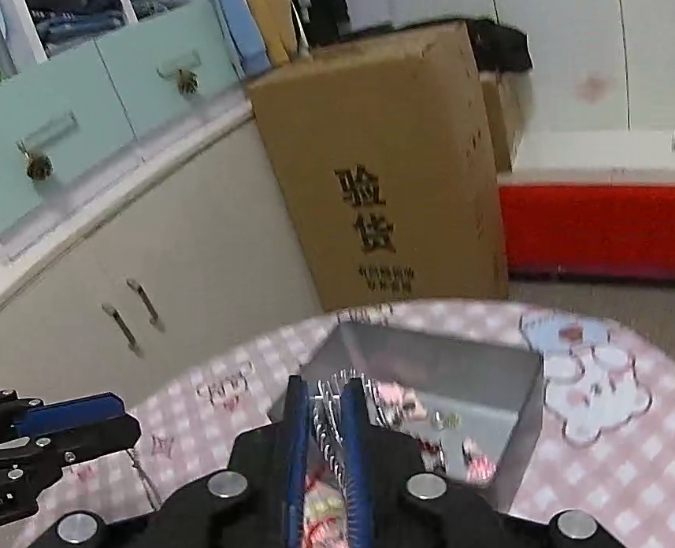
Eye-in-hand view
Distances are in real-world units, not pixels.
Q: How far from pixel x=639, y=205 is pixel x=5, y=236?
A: 1.43 metres
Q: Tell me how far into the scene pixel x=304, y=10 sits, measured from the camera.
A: 1.23 metres
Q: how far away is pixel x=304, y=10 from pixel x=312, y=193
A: 0.57 metres
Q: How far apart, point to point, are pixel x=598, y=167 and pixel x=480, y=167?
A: 0.39 metres
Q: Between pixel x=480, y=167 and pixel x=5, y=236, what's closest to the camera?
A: pixel x=5, y=236
